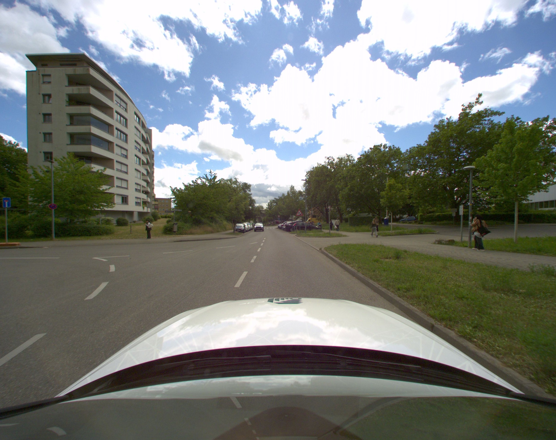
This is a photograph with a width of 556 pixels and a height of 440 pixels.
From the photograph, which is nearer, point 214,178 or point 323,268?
point 323,268

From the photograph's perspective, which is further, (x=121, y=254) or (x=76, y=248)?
(x=76, y=248)

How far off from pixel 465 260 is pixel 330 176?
1826 inches

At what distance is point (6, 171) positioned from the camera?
4762 cm

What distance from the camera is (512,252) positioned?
28.2ft

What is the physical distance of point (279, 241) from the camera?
639 inches

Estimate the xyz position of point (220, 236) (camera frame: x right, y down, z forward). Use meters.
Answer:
(-6.42, 1.86, 21.61)

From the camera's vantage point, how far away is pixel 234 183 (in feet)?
218

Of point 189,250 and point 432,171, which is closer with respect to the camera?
point 189,250

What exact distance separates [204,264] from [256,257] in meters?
2.06

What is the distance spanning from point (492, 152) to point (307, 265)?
41.4 ft

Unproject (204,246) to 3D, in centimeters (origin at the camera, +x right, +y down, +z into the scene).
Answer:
(-508, 177, 1366)

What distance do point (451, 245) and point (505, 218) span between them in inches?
1022

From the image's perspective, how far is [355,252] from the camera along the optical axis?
8.34 metres

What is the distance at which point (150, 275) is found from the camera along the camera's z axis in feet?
20.0

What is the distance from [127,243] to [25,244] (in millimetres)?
5883

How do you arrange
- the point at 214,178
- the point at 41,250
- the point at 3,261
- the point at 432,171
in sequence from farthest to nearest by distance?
the point at 214,178 > the point at 432,171 > the point at 41,250 > the point at 3,261

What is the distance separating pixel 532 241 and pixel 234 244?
16680 millimetres

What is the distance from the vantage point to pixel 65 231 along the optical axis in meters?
17.7

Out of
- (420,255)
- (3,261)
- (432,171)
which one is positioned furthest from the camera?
(432,171)

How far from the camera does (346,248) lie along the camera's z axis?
8.74 meters

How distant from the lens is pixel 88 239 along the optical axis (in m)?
16.8

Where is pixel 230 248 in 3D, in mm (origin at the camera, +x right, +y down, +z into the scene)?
(-3017, 1716, 12289)
